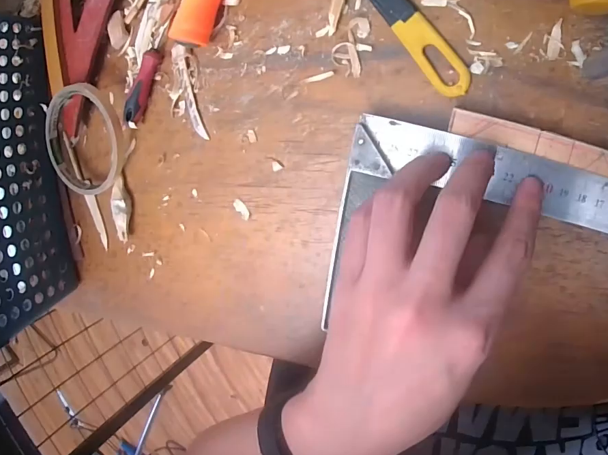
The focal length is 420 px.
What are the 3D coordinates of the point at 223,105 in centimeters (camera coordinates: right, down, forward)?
(-5.4, -7.5, 25.4)

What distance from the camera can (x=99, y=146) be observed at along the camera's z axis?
1.018 feet

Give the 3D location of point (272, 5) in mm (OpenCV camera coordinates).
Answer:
(-26, -131, 226)

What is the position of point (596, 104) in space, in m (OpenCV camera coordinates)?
(0.144, -0.066, 0.168)

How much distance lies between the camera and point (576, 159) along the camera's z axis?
0.556 feet

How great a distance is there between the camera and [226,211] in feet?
0.893

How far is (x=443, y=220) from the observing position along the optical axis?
0.497 ft

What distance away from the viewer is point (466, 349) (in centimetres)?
14.5

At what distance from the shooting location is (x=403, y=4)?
0.635ft

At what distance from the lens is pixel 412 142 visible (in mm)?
204

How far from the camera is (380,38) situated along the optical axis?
0.676 ft

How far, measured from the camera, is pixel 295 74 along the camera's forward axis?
0.231m
